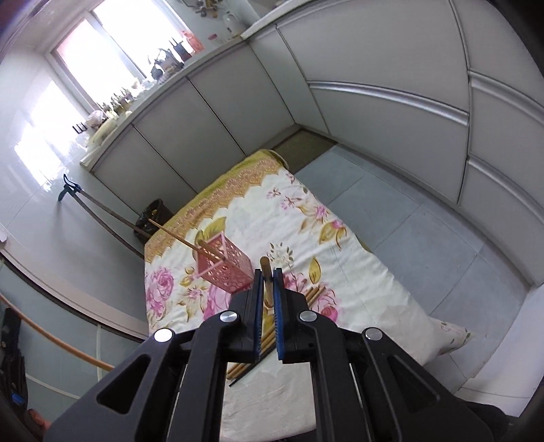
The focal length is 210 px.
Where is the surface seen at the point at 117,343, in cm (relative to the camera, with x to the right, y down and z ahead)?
(-45.3, 35.7, 43.0)

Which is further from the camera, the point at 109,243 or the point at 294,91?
the point at 294,91

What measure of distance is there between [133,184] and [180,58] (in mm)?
1029

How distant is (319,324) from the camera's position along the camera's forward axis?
0.243 ft

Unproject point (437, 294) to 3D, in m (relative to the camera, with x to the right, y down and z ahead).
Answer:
(0.494, 0.202, 0.439)

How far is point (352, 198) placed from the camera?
2.643ft

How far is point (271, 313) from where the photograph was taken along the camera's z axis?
0.359 metres

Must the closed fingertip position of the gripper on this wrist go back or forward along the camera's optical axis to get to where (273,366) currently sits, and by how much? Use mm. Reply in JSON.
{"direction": "forward", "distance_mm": 162}

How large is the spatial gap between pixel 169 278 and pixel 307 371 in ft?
1.541

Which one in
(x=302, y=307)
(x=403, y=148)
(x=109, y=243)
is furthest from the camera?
(x=109, y=243)

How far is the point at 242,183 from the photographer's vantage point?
656 mm

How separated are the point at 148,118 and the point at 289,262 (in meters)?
1.078

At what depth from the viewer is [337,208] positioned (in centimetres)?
81.5

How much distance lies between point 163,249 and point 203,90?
86.8 cm

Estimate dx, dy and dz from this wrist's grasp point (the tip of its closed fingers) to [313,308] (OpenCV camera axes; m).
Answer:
(0.074, 0.103, 0.196)

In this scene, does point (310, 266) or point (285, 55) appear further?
point (285, 55)

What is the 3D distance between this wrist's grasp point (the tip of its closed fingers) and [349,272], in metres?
0.245

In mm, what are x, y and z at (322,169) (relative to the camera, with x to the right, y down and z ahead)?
(269, -277, 997)

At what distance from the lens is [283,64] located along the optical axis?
791mm

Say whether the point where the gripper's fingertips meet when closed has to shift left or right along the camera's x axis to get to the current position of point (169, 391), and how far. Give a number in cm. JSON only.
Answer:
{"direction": "left", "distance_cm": 3.4}

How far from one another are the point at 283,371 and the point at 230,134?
1205 millimetres

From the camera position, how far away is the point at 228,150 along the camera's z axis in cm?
121.7

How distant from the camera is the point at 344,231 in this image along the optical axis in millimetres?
382

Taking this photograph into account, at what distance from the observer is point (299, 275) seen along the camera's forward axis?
1.240 ft

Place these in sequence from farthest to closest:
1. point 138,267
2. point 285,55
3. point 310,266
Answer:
1. point 138,267
2. point 285,55
3. point 310,266

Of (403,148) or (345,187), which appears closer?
(403,148)

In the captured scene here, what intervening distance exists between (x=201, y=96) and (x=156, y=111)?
10.41 inches
